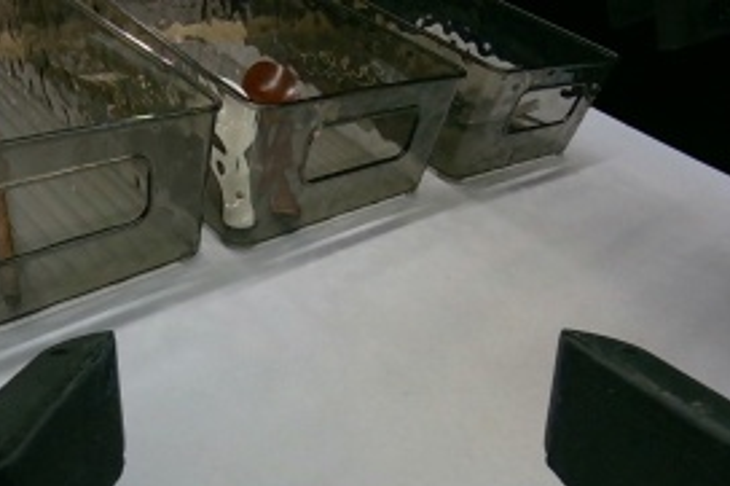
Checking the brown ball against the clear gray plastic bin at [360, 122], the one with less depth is the clear gray plastic bin.
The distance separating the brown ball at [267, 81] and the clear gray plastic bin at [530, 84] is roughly 17.2 cm.
